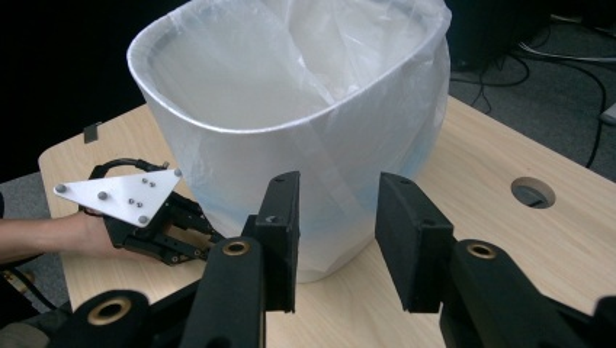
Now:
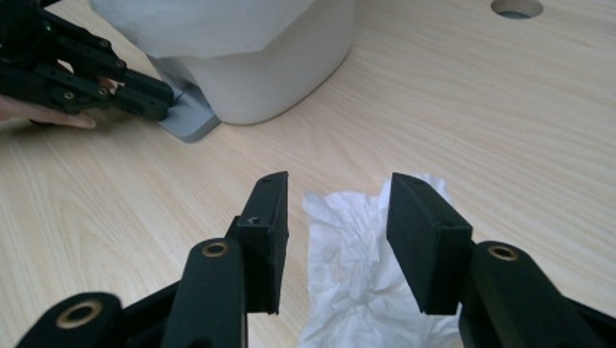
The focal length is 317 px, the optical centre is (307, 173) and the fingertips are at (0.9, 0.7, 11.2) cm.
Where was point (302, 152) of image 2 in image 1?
[341, 320]
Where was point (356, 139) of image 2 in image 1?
[385, 316]
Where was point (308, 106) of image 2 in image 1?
[349, 272]
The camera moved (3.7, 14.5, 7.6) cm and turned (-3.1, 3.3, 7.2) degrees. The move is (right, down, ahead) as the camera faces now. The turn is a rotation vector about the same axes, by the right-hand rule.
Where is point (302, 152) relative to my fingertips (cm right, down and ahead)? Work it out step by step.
In image 1: (341, 320)
Lens distortion: small
Corrected for the turn = (341, 320) rotated by (3.1, -3.3, -7.2) degrees = (339, 295)
Parallax in y = 295 − 152 = 143 px
Pixels from centre = 295 − 173 = 122 px
Depth = (focal length × move down − pixels from centre × move ahead) / parallax = (317 × 14.5 − 122 × 7.6) / 143 = (4596.5 − 927.2) / 143 = 3669.3 / 143 = 25.7 cm
Right of the camera = (x − centre x) × depth / focal length = (302 − 307) × 25.7 / 317 = -0.4 cm
Down from the camera = (y − centre y) × depth / focal length = (152 − 173) × 25.7 / 317 = -1.7 cm
Offset = (right, down, depth) − fingertips = (-0.4, -1.7, 25.7) − (0.9, 0.7, 11.2) = (-1.3, -2.4, 14.5) cm
Between the fingers? no
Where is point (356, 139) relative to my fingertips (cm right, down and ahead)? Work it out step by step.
In image 1: (385, 316)
Lens distortion: small
Corrected for the turn = (385, 316) rotated by (3.1, -3.3, -7.2) degrees = (380, 285)
Parallax in y = 285 − 139 = 146 px
Pixels from centre = 285 − 173 = 112 px
Depth = (focal length × move down − pixels from centre × move ahead) / parallax = (317 × 14.5 − 112 × 7.6) / 146 = (4596.5 − 851.2) / 146 = 3745.3 / 146 = 25.7 cm
Right of the camera = (x − centre x) × depth / focal length = (356 − 307) × 25.7 / 317 = 4.0 cm
Down from the camera = (y − centre y) × depth / focal length = (139 − 173) × 25.7 / 317 = -2.8 cm
Offset = (right, down, depth) − fingertips = (4.0, -2.8, 25.7) − (0.9, 0.7, 11.2) = (3.1, -3.5, 14.5) cm
Between the fingers? no
